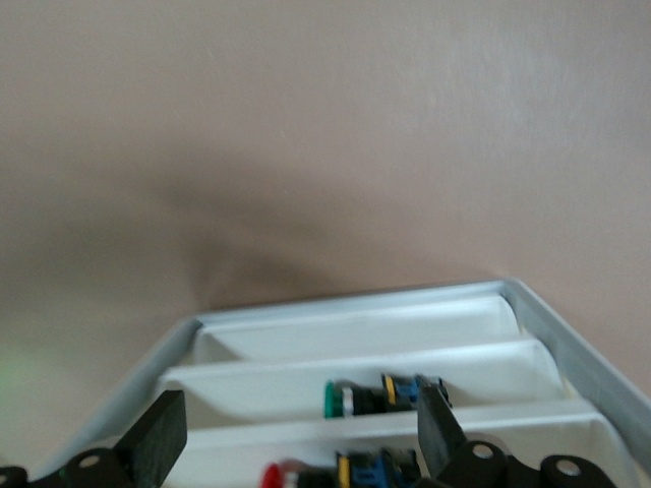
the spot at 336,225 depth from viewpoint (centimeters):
31.7
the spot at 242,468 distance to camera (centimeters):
19.5
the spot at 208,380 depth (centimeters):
26.4
